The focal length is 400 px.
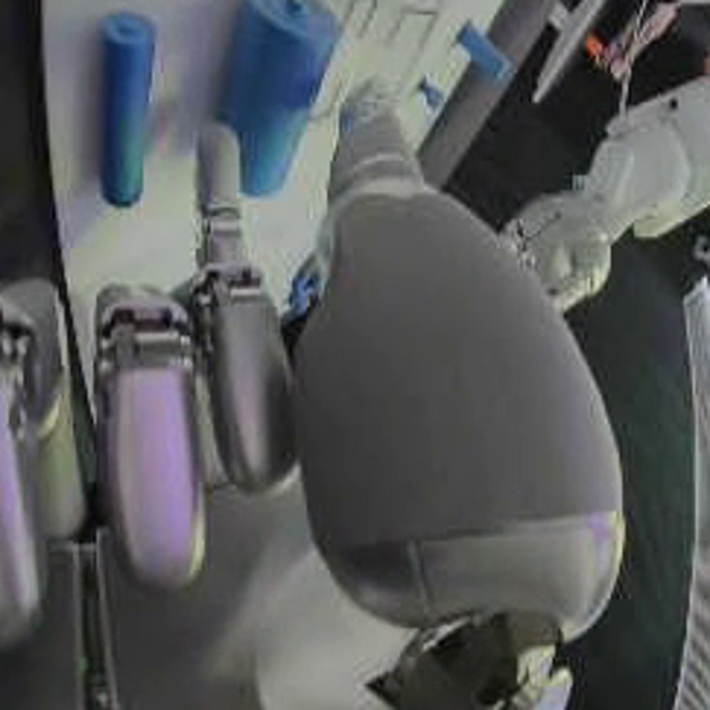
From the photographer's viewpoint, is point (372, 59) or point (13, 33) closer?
point (13, 33)

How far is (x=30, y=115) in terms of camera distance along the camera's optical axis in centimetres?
7.6

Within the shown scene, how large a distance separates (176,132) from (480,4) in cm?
26.5

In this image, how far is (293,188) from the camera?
234 mm

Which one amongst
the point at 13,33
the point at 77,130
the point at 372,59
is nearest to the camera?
the point at 13,33

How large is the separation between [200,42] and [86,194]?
0.191ft

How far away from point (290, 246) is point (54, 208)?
0.697 feet

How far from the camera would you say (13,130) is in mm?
74

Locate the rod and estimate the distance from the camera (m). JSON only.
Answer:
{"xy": [121, 106], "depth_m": 0.081}

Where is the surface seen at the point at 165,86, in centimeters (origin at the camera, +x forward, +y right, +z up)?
(10.5, -6.2, 6.9)

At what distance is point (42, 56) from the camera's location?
0.216 feet

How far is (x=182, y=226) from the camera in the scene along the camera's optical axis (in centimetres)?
16.9

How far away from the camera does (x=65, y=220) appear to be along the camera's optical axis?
10.8cm

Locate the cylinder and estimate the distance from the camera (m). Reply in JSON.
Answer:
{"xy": [276, 80], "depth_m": 0.111}

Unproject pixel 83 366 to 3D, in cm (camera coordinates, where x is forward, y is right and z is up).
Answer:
(17.7, -14.1, -1.1)

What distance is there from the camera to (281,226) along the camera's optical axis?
0.265 meters

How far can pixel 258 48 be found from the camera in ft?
0.339

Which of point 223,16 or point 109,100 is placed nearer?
point 109,100

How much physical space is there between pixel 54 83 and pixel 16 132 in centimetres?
1.9
